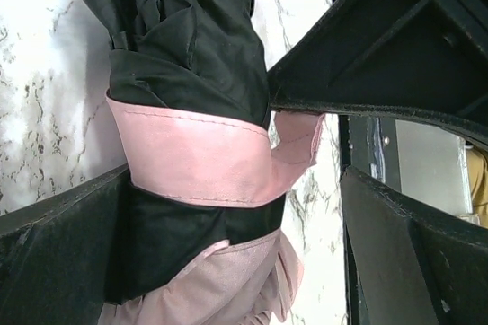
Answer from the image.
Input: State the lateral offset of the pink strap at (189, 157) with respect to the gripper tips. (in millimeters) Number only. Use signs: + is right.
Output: -13
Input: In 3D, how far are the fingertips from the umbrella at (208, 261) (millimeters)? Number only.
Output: 43
